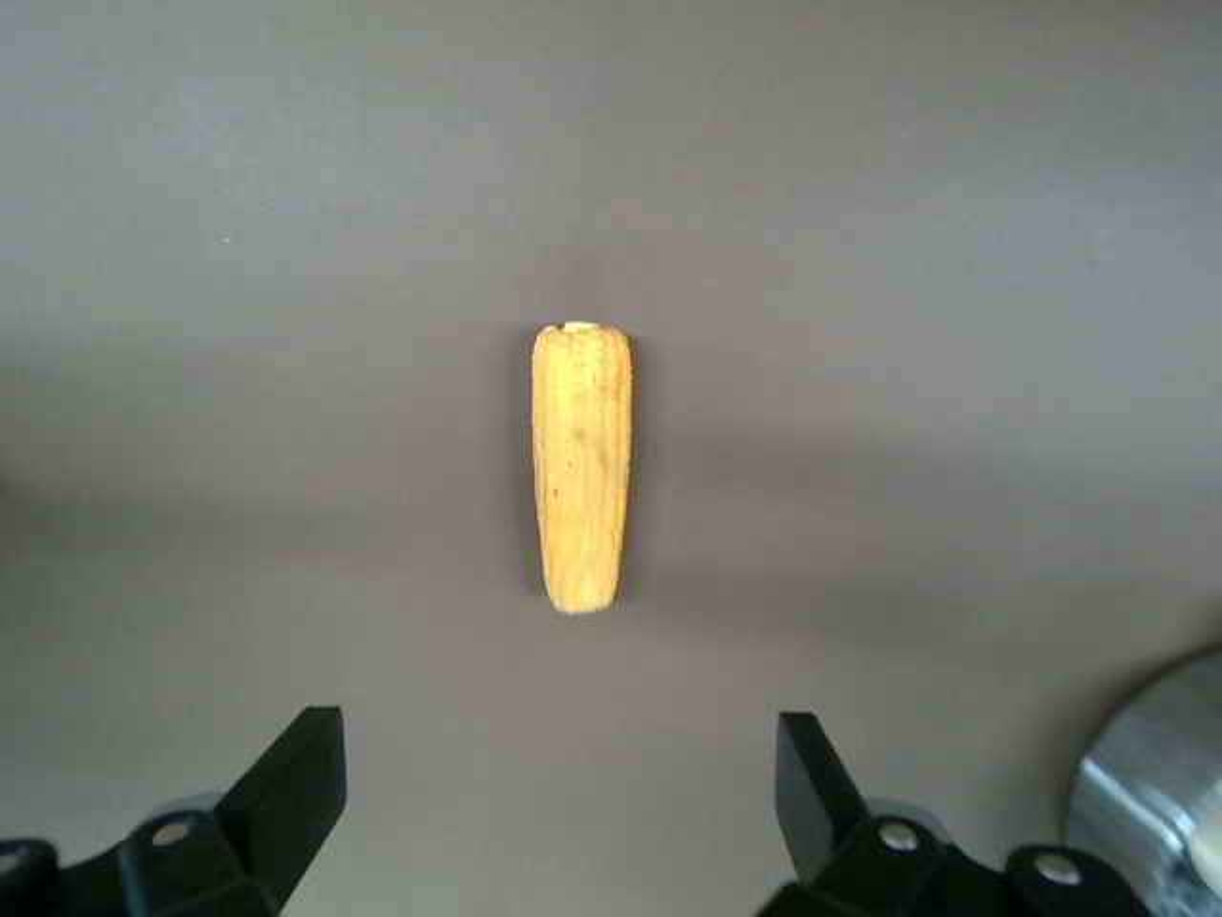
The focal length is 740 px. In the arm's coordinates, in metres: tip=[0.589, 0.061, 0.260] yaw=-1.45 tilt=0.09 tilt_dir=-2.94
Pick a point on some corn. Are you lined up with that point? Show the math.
Corn: pixel (583, 362)
Going straight down, the gripper lands at: (587, 494)
Gap right in the picture ≈ -0.001 m
Gap up in the picture ≈ 0.068 m
Picture right, in the arm's axes = (cos(yaw), sin(yaw)) = (cos(-1.45), sin(-1.45)) = (0.121, -0.993)
Picture up, in the arm's axes = (-sin(yaw), cos(yaw)) = (0.993, 0.121)
Move = gap right * picture right + gap up * picture up = -0.001 * (0.121, -0.993) + 0.068 * (0.993, 0.121) = (0.067, 0.009) m
Goal = tip + move = (0.589, 0.061) + (0.067, 0.009) = (0.656, 0.070) m
Distance to move = sqrt(0.067^2 + 0.009^2) = 0.068 m
Lined up (within 0.02 m)? 0.068 >= 0.02, so no
